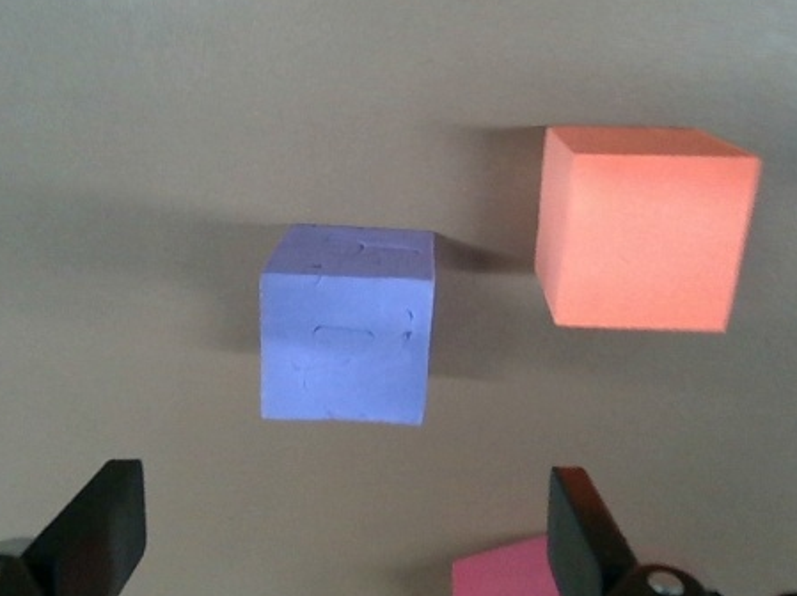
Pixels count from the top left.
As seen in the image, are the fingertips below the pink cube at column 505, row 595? No.
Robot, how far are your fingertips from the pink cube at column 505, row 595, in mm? 195 mm.
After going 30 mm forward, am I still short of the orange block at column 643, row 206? Yes.
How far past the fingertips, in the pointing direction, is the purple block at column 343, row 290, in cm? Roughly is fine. 8 cm.
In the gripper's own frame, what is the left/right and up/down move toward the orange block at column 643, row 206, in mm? 94 mm right, 68 mm up.
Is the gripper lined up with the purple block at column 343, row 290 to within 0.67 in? No.
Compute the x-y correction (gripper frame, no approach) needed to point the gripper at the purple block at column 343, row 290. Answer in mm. 6 mm left, 38 mm up.
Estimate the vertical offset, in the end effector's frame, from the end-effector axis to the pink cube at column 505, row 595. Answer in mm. 116 mm down.
